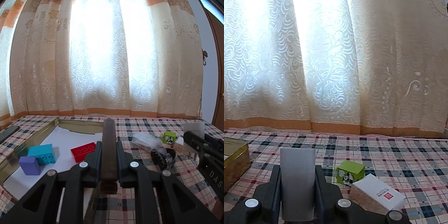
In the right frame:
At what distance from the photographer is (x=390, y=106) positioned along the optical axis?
1.582 feet

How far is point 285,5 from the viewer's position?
0.378m

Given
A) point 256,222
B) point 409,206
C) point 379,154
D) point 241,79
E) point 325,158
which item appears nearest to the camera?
point 256,222

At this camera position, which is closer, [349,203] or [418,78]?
[349,203]

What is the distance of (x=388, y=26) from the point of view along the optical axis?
16.30 inches

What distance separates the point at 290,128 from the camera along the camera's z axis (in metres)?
0.497

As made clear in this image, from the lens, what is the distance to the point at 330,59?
434mm

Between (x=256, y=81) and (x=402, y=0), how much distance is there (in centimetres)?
51.2

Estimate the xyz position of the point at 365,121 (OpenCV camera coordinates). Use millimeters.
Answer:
(88, 25, 497)

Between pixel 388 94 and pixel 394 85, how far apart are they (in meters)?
0.034

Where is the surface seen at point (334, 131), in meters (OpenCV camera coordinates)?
(-0.004, 0.055, 0.497)

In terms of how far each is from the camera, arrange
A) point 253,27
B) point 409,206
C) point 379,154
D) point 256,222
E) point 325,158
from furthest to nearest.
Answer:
point 253,27 > point 379,154 > point 325,158 > point 409,206 > point 256,222

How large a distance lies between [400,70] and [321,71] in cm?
22.1

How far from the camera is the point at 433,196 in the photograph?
0.238 metres

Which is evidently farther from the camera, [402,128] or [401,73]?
[402,128]

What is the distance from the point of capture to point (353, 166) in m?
0.277

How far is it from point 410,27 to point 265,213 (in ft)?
1.678

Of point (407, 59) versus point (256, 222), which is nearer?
point (256, 222)

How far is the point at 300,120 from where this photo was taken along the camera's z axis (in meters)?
0.494

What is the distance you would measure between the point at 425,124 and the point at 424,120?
0.048 ft

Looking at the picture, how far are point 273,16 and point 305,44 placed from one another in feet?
0.400

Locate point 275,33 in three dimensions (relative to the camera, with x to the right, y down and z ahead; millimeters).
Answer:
(-152, -217, 410)

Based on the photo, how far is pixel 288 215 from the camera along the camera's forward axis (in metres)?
0.091
